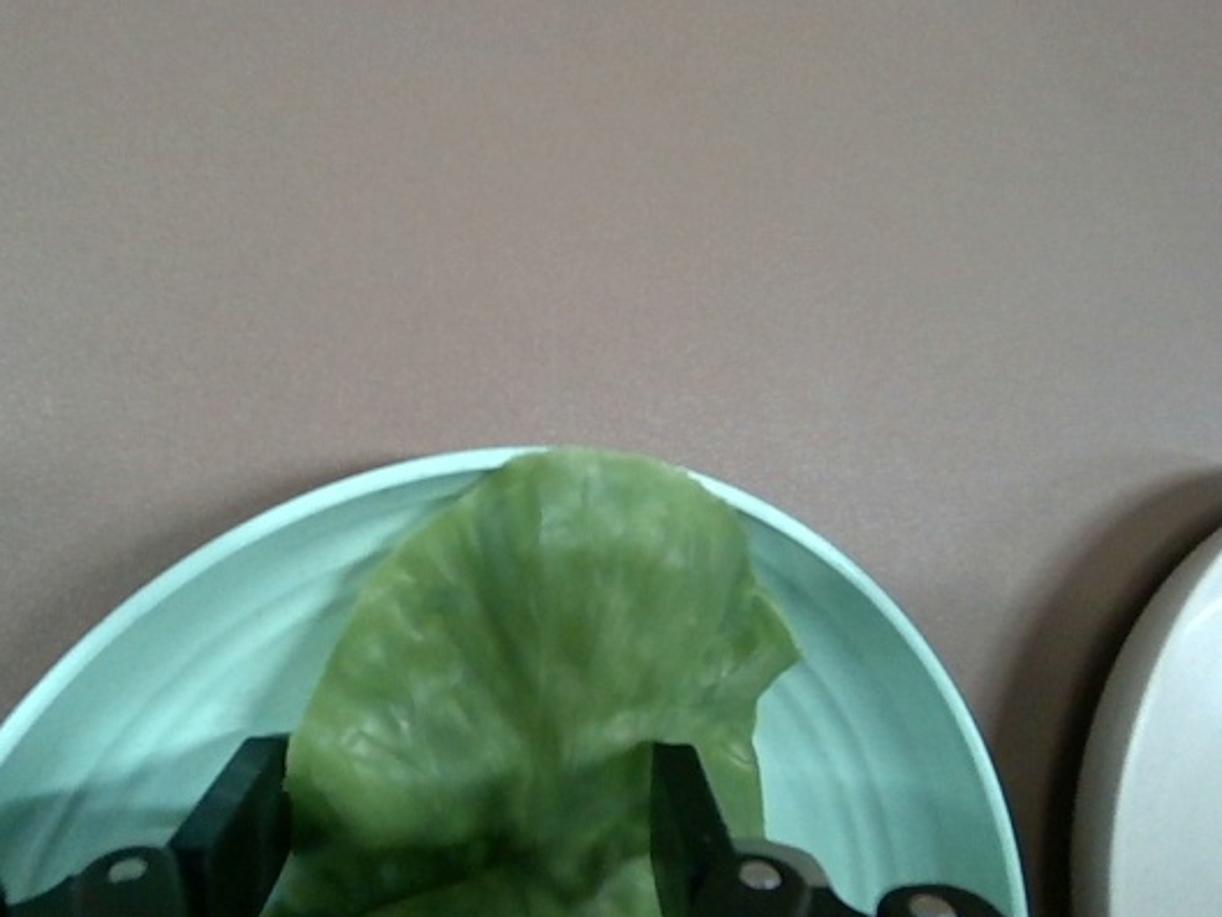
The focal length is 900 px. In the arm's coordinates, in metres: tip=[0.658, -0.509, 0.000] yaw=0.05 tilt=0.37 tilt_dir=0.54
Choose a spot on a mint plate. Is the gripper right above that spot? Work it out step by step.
Mint plate: at (869, 691)
Where the gripper would land: (471, 807)
Gap right in the image ≈ 0.073 m
Gap up in the image ≈ 0.019 m
Image right, in the arm's axes = (cos(yaw), sin(yaw)) = (cos(0.05), sin(0.05)) = (0.999, 0.050)
Image up, in the arm's axes = (-sin(yaw), cos(yaw)) = (-0.050, 0.999)
Move = gap right × image right + gap up × image up = 0.073 × (0.999, 0.050) + 0.019 × (-0.050, 0.999) = (0.072, 0.023) m
New position = tip + move = (0.658, -0.509) + (0.072, 0.023) = (0.730, -0.486) m
Distance to move = √(0.072² + 0.023²) = 0.076 m
Lined up (within 0.02 m)? 0.076 ≥ 0.02, so no
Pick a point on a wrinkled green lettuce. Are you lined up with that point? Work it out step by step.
Wrinkled green lettuce: at (521, 642)
Where the gripper would land: (471, 807)
Gap right in the image ≈ 0.001 m
Gap up in the image ≈ 0.033 m
Image right, in the arm's axes = (cos(yaw), sin(yaw)) = (cos(0.05), sin(0.05)) = (0.999, 0.050)
Image up, in the arm's axes = (-sin(yaw), cos(yaw)) = (-0.050, 0.999)
Move = gap right × image right + gap up × image up = 0.001 × (0.999, 0.050) + 0.033 × (-0.050, 0.999) = (-0.001, 0.033) m
New position = tip + move = (0.658, -0.509) + (-0.001, 0.033) = (0.657, -0.476) m
Distance to move = √((-0.001)² + 0.033²) = 0.033 m
Lined up (within 0.02 m)? 0.033 ≥ 0.02, so no
